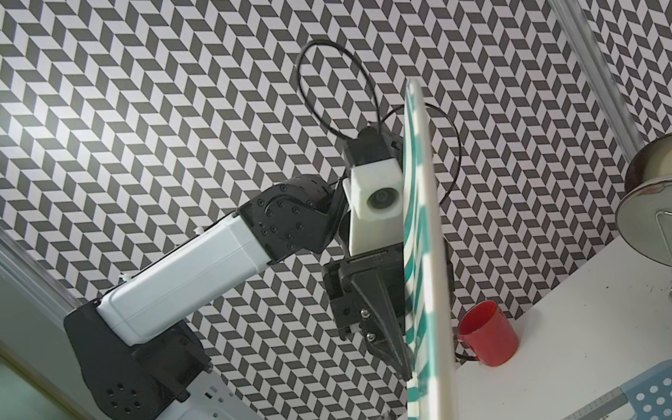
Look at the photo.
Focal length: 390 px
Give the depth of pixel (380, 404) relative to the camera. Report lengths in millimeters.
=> Roughly 776 mm.
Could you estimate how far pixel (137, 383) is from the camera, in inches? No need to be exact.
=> 16 in, roughly.
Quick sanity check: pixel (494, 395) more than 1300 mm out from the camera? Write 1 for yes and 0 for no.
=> 0
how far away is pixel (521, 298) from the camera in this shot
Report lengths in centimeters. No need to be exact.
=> Close to 76 cm.
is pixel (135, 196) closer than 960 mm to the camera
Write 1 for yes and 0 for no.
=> 1
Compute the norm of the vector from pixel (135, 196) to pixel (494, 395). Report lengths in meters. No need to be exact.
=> I get 0.67 m.
